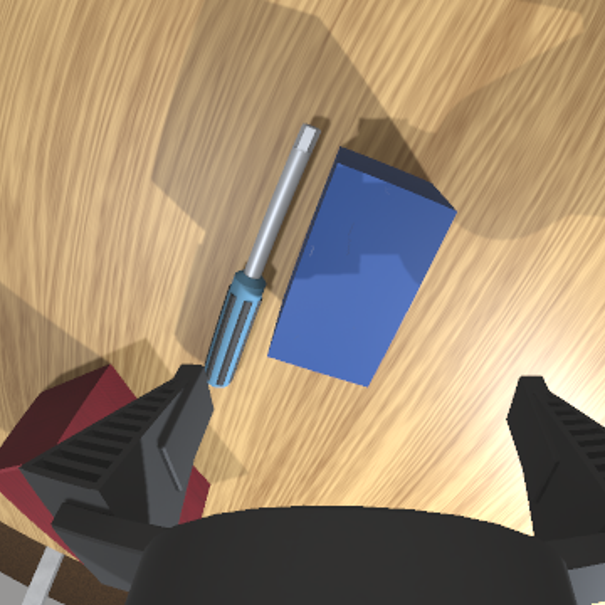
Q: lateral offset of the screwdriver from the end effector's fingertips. Left: 1.9 inches.
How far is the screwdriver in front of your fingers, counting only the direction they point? 3.3 inches.
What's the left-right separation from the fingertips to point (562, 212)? Right: 3.7 inches.
